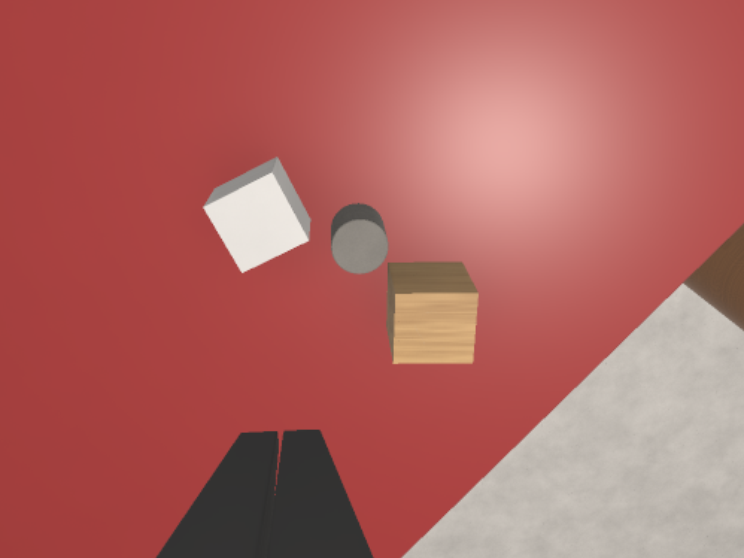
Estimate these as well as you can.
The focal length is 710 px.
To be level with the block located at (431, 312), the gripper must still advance 24.7 centimeters.
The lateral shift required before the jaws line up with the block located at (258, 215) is 3.1 centimeters to the left.
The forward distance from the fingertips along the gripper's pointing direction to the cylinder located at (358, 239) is 26.5 centimeters.
